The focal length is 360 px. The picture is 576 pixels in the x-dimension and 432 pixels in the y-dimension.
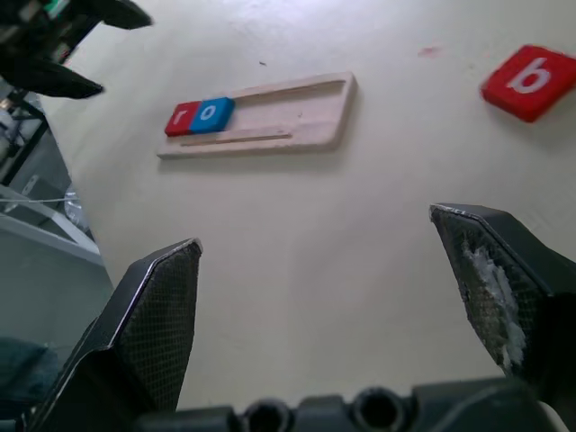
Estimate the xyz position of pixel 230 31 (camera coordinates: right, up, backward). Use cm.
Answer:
(-5.0, 17.8, -34.0)

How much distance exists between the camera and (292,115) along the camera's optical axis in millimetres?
243

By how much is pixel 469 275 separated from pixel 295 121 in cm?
17.7

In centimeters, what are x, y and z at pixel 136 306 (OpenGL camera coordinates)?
(-2.7, -1.7, -6.6)

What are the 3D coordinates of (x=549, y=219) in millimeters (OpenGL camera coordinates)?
(111, -1, -146)

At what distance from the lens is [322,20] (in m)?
0.282

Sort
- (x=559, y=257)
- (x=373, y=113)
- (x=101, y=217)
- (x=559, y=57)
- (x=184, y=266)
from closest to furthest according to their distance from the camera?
(x=559, y=257) < (x=184, y=266) < (x=559, y=57) < (x=373, y=113) < (x=101, y=217)

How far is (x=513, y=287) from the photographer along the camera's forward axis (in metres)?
0.064

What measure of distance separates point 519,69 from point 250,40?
0.729ft

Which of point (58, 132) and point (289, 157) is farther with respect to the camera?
point (58, 132)

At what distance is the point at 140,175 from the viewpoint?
0.292 meters

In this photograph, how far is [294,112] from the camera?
0.244 meters

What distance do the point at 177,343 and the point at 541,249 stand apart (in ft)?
0.244

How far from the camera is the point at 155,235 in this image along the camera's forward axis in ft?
0.815

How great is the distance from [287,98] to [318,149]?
0.190 feet

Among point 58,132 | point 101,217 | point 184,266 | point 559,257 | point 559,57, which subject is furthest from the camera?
point 58,132

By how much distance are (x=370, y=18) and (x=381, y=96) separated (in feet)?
0.263

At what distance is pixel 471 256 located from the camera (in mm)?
79

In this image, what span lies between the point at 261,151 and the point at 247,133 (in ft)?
0.073

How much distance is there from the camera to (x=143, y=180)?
0.287m

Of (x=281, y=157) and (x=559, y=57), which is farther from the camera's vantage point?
(x=281, y=157)

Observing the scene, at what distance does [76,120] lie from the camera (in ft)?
1.366

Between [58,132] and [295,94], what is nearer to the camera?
[295,94]
